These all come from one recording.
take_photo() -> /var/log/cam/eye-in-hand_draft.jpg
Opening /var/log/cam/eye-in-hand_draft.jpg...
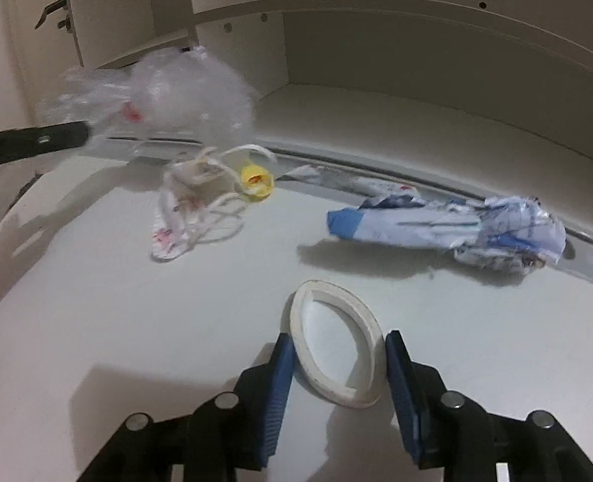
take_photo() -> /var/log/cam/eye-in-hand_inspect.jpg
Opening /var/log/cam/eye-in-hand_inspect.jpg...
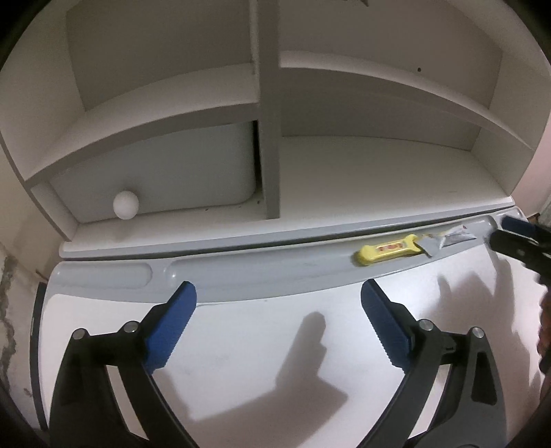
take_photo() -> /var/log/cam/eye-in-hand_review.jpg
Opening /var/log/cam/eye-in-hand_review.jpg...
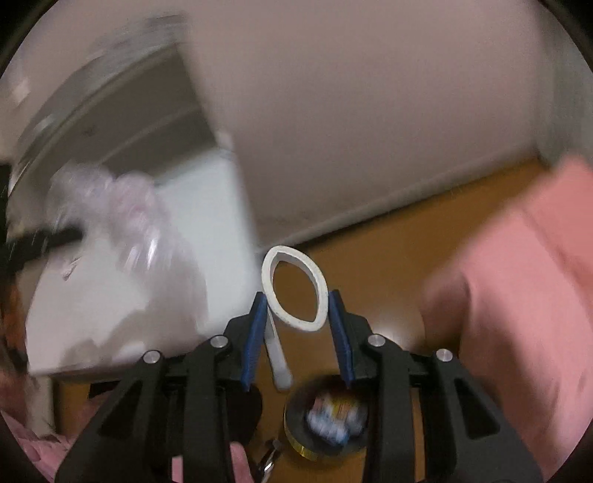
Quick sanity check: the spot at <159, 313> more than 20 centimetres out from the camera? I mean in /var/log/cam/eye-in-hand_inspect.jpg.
no
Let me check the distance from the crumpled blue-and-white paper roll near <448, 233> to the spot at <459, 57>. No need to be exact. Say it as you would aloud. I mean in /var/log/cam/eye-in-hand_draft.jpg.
twenty-six centimetres
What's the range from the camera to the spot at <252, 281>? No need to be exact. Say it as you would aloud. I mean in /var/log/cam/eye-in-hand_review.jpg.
twenty-one centimetres
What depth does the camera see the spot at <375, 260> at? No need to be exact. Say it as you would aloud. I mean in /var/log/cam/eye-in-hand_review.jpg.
ninety-six centimetres
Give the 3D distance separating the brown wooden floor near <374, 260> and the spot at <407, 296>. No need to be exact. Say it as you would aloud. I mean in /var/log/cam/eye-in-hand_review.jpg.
twenty-two centimetres
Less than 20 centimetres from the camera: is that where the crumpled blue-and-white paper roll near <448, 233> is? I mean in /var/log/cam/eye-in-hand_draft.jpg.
yes
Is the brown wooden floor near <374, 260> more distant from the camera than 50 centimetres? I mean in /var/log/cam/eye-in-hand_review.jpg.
yes
